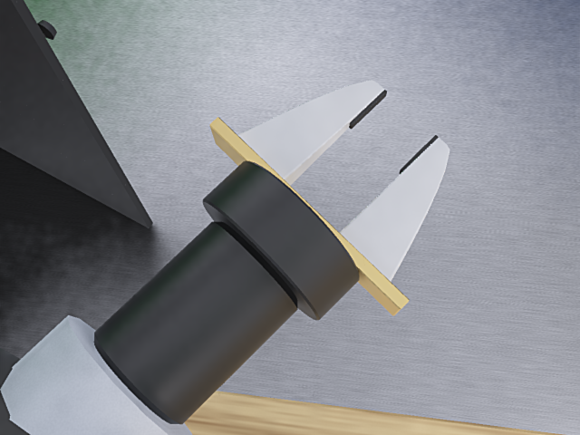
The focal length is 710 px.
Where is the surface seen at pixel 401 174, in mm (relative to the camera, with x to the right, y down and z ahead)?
(51, -20, 323)

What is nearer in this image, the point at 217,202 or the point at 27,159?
the point at 217,202

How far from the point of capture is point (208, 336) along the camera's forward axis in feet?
0.939

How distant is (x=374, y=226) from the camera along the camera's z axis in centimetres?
31.5

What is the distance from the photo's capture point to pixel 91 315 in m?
1.315

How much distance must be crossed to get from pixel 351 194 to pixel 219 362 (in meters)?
1.107

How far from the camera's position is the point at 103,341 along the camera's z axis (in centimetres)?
28.9

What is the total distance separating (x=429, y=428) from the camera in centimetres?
46.1

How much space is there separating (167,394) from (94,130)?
2.789ft

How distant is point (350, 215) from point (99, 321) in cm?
50.8

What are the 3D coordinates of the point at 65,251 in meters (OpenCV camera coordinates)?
(-0.433, 0.066, 1.375)

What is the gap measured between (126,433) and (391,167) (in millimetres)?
1180

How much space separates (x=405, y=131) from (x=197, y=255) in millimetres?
1185

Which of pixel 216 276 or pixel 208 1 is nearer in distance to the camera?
pixel 216 276

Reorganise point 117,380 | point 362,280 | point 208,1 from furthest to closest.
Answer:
point 208,1, point 362,280, point 117,380

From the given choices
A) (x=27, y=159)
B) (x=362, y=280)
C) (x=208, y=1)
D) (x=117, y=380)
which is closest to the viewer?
(x=117, y=380)

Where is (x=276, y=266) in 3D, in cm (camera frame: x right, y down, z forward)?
(-0.5, 2.0, 28.3)

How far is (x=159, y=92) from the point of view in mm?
1520

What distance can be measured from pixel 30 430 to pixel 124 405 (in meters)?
0.036

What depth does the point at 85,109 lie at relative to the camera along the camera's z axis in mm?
1029

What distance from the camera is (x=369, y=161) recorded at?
4.633 feet

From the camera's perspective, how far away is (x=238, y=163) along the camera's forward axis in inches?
13.27
